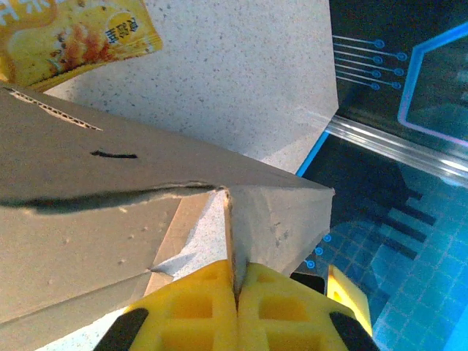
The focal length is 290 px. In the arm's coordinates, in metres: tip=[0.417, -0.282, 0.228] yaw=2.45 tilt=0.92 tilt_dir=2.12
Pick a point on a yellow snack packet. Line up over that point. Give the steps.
Yellow snack packet: at (54, 40)
Going straight down, the gripper lands at: (1, 95)
Gap right in the picture ≈ 0.037 m
Gap up in the picture ≈ 0.032 m
Picture right, in the arm's axes = (cos(yaw), sin(yaw)) = (cos(2.45), sin(2.45)) = (-0.770, 0.638)
Picture up, in the arm's axes = (-sin(yaw), cos(yaw)) = (-0.638, -0.770)
Move = gap right × picture right + gap up × picture up = 0.037 × (-0.770, 0.638) + 0.032 × (-0.638, -0.770) = (-0.049, -0.001) m
Target = tip + move = (0.417, -0.282) + (-0.049, -0.001) = (0.368, -0.283) m
Length of the move = √((-0.049)² + (-0.001)²) = 0.049 m
Lined up before moving (within 0.02 m)? 0.049 ≥ 0.02, so no
